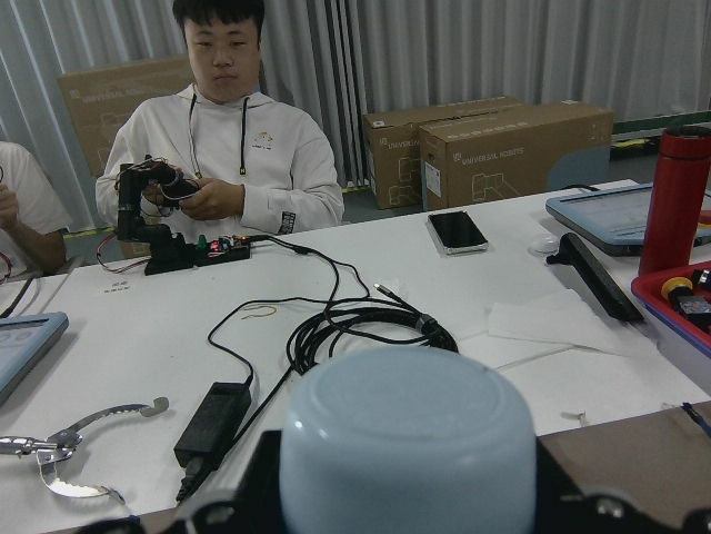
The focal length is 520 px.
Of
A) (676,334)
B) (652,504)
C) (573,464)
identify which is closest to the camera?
(652,504)

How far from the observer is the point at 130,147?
1306 mm

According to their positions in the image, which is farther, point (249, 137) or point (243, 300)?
point (249, 137)

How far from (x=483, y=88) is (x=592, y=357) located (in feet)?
9.389

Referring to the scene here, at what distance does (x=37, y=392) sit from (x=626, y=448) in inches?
27.81

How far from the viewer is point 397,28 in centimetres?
293.4

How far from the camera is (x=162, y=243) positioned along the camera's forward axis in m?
0.973

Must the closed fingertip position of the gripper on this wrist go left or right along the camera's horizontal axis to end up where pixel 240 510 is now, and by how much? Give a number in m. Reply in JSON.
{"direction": "left", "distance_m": 0.037}

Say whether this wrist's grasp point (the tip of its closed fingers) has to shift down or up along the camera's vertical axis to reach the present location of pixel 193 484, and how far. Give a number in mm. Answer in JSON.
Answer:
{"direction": "down", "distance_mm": 158}

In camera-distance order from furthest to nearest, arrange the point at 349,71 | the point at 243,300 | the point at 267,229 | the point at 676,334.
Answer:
1. the point at 349,71
2. the point at 267,229
3. the point at 243,300
4. the point at 676,334

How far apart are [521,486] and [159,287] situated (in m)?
0.899

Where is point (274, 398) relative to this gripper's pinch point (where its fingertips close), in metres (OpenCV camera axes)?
(-0.114, 0.104, 0.475)

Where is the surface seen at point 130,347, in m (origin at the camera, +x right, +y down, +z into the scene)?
(-0.336, 0.119, 0.764)

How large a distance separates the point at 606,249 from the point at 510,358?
0.309 metres

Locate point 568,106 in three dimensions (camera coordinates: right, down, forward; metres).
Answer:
(1.122, -0.857, 2.754)

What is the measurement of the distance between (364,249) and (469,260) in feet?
0.642

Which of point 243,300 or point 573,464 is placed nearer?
point 573,464

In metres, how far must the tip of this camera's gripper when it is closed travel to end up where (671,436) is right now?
0.378

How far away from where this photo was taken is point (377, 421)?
0.105m

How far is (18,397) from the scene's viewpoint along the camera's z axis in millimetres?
686

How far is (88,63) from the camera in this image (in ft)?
9.097

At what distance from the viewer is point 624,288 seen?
2.464 ft

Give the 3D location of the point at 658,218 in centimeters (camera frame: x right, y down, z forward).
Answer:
(42.0, -6.8, 72.1)

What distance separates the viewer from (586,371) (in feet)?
2.022

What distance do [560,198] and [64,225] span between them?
1248 millimetres

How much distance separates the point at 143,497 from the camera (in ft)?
1.723

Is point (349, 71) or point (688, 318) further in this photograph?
point (349, 71)
